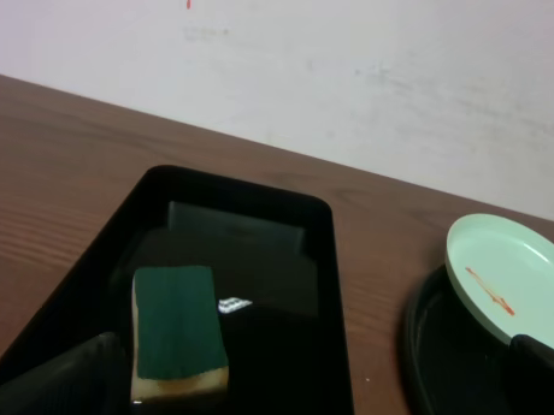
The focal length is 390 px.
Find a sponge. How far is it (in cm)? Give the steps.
Location: (180, 360)
Edge pixels: (134, 335), (219, 331)
Span in the image = sqrt((219 - 134)^2 + (335 - 331)^2) = 85 px
Physical span ≈ 5.6 cm
Distance = focal length * physical span / span in the image = 390 * 5.6 / 85 = 25.7 cm
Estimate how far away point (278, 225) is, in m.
0.433
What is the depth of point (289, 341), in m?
0.305
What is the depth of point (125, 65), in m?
0.566
